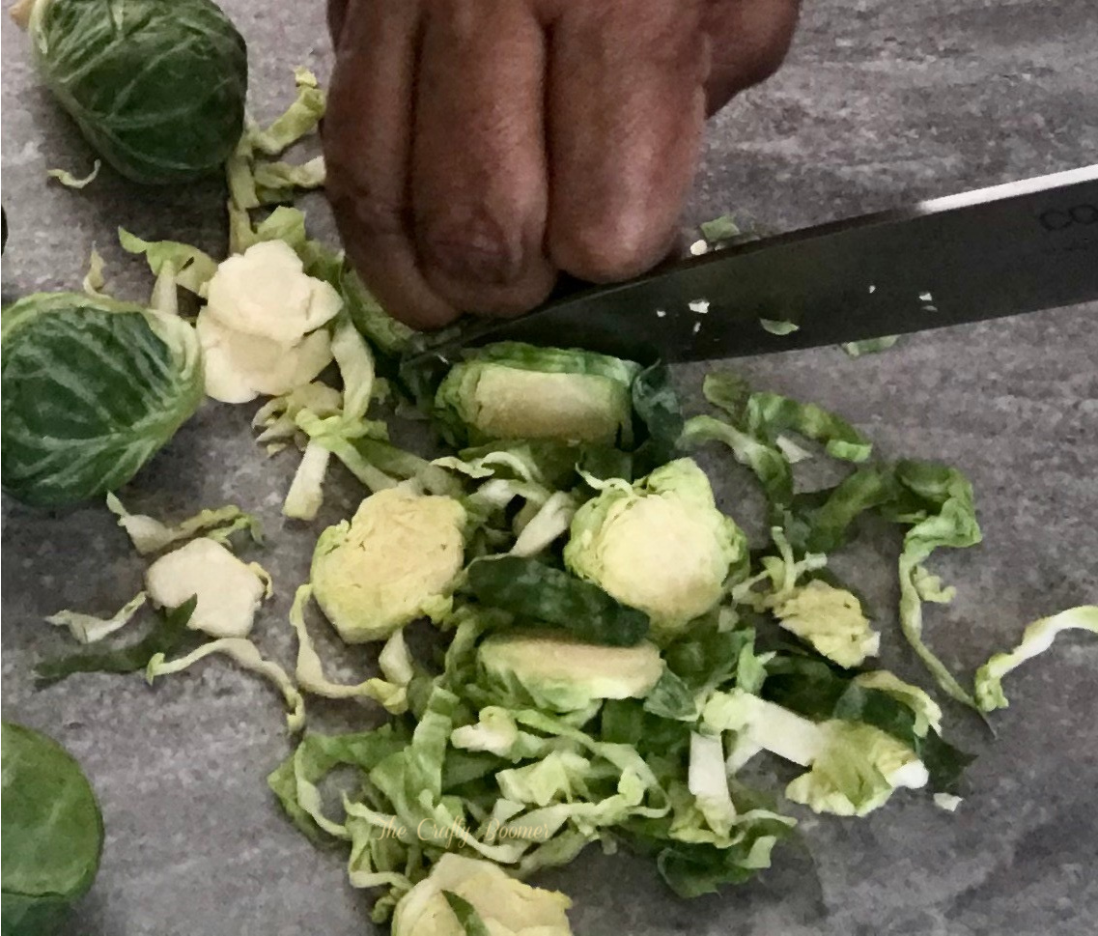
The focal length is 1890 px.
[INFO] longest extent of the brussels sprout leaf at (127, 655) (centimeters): 2.6
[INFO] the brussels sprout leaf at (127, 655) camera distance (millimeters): 283
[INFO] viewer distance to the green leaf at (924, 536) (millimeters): 300
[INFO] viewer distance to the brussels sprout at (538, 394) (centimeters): 29.3
